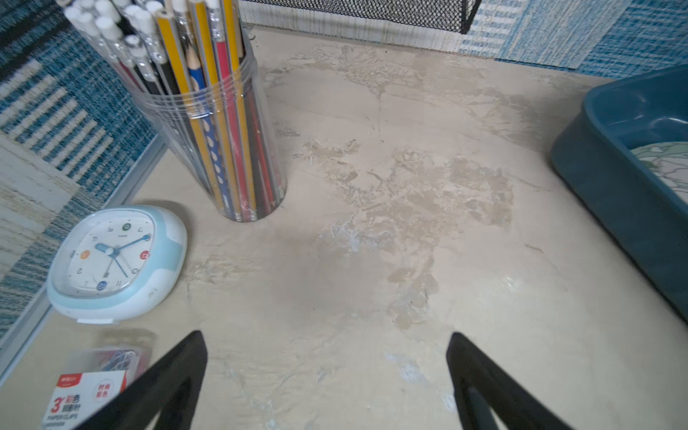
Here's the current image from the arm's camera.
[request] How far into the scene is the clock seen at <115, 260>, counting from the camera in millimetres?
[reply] The clock seen at <115, 260> is at a depth of 198 millimetres.
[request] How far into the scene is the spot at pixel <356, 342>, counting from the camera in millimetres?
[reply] The spot at pixel <356, 342> is at a depth of 205 millimetres.
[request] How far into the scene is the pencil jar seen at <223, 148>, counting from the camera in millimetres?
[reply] The pencil jar seen at <223, 148> is at a depth of 162 millimetres.
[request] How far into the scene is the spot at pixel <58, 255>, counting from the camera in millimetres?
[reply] The spot at pixel <58, 255> is at a depth of 200 millimetres.
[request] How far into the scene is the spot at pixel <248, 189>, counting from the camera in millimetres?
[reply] The spot at pixel <248, 189> is at a depth of 210 millimetres.
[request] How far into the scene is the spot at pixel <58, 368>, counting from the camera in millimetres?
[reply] The spot at pixel <58, 368> is at a depth of 193 millimetres.
